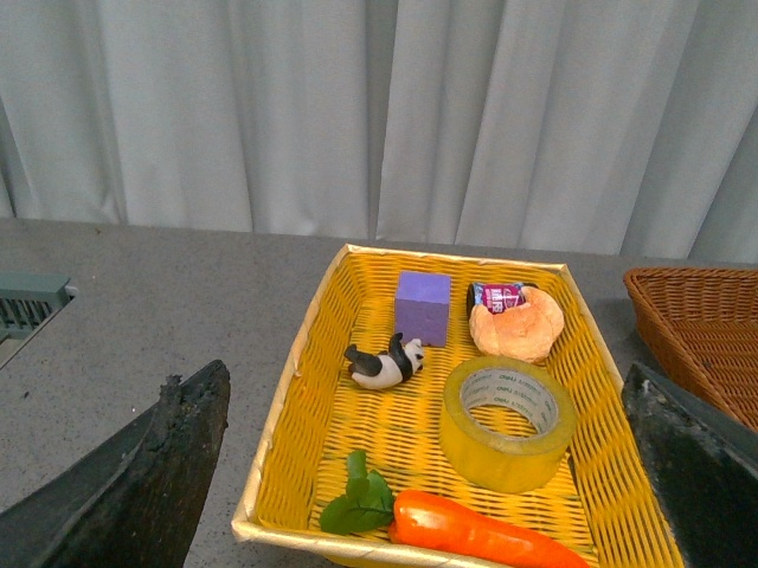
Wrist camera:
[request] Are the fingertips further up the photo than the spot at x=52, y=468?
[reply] Yes.
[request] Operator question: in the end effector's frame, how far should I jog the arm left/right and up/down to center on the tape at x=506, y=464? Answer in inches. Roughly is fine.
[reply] Shift 3 inches right and 9 inches down.
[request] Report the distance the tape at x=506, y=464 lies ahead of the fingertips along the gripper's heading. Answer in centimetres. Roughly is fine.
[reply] 16 centimetres in the pointing direction.
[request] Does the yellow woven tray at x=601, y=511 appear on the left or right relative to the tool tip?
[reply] The yellow woven tray at x=601, y=511? right.
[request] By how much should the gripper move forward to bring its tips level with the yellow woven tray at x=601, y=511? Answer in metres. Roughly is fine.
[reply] That'd be 0.14 metres.
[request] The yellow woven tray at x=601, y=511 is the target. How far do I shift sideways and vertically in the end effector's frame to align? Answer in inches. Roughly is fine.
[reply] Go 6 inches right and 10 inches down.
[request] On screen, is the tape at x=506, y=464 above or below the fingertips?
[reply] The tape at x=506, y=464 appears below the fingertips in the image.
